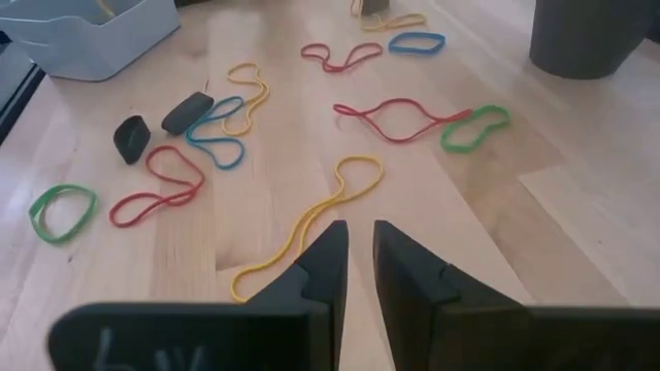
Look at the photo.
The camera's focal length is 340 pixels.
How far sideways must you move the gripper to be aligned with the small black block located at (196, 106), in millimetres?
149 millimeters to the left.
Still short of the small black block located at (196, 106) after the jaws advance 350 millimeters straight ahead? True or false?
False.
